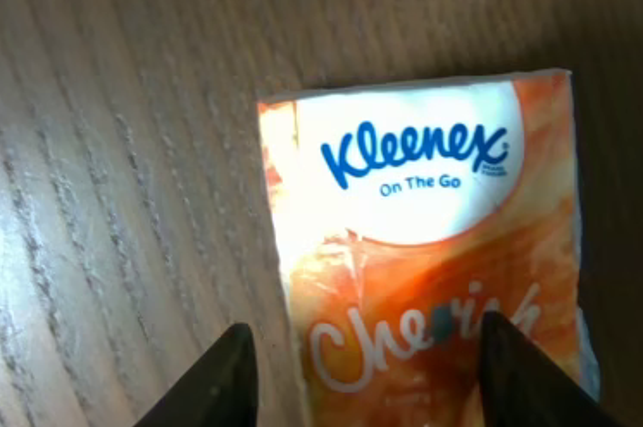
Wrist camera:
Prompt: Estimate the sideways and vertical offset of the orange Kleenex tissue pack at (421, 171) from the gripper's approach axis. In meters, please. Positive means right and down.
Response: (+0.011, -0.034)

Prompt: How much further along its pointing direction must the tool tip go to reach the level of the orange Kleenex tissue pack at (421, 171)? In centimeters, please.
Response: 0.6

